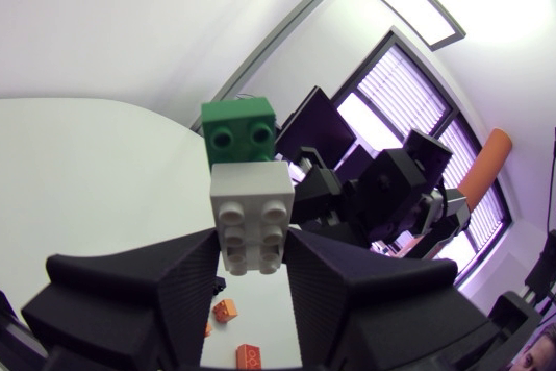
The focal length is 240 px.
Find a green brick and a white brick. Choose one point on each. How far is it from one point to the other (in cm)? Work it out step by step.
Green brick: at (237, 130), depth ≈ 9.2 cm
White brick: at (254, 219), depth ≈ 9.5 cm
Difference in the image plane ≈ 3.6 cm
Depth difference = 9.5 − 9.2 = 0.3 cm
Total distance = √(difference in the image plane² + depth difference²) = √(3.6² + 0.3²) = 3.6 cm
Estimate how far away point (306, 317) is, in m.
0.07
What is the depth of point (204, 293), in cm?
8.2
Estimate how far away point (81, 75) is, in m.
0.49
